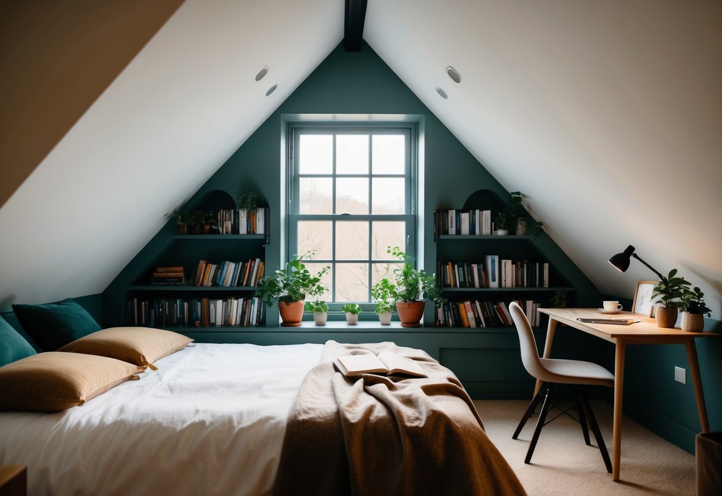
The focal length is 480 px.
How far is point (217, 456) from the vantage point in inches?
71.7

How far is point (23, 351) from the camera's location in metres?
2.40

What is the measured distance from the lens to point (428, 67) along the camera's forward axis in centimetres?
350

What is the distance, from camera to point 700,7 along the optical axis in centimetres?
154

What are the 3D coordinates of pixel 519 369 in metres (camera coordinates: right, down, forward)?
(1.33, 1.02, 4.04)

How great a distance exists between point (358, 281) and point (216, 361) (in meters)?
1.78

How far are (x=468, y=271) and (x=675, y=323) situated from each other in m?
1.57

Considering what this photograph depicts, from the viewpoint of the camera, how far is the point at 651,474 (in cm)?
269

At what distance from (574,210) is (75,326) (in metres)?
3.32

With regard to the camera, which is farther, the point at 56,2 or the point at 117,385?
the point at 117,385

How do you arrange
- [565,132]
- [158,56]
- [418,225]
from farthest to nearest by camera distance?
1. [418,225]
2. [565,132]
3. [158,56]

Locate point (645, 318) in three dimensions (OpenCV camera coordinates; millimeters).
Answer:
(1899, 467, 3195)

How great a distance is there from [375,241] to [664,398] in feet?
8.28

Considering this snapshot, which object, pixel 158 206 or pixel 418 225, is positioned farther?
pixel 418 225

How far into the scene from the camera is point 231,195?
4.13 metres

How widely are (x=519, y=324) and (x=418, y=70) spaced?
2049mm

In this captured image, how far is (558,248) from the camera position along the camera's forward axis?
160 inches

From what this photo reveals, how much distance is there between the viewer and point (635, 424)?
11.5 feet

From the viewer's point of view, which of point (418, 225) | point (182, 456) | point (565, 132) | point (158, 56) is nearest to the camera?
point (182, 456)

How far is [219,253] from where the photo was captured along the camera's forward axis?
4.34m

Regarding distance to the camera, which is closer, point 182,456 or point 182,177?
point 182,456

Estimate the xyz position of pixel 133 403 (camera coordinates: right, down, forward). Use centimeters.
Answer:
(-99, 67, 208)

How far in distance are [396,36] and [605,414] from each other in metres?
3.27
